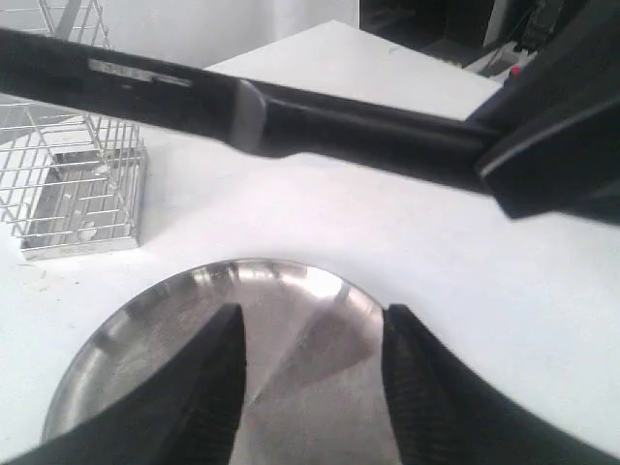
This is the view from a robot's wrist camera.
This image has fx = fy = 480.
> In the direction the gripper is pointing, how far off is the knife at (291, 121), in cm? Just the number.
0.6
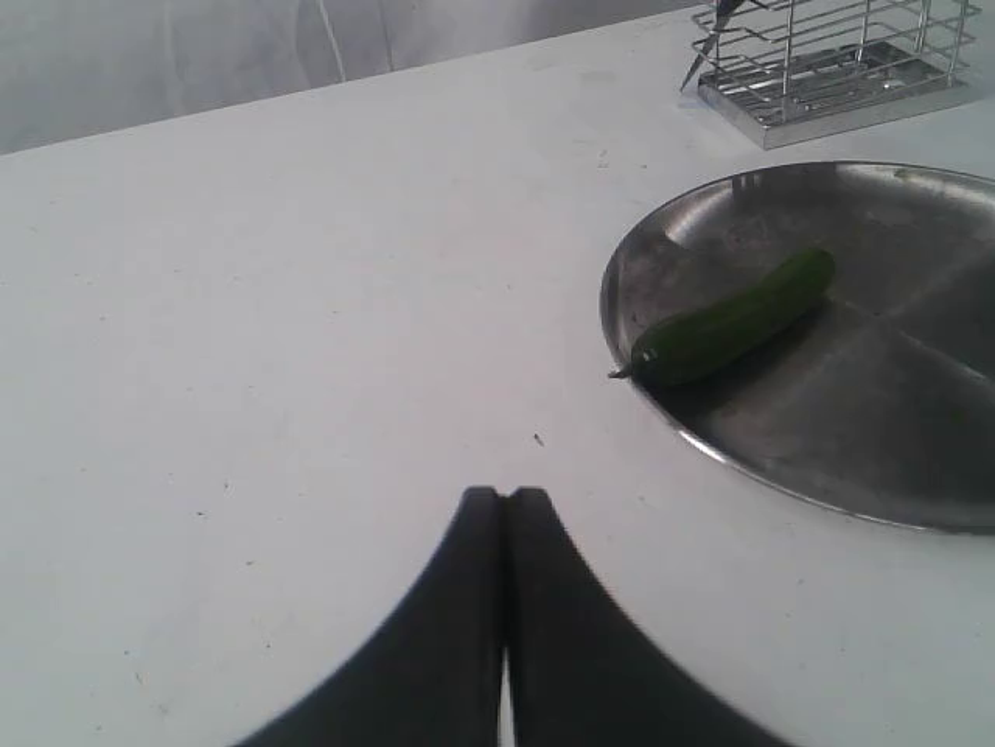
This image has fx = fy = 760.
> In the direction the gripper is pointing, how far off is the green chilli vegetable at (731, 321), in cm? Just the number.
21.0
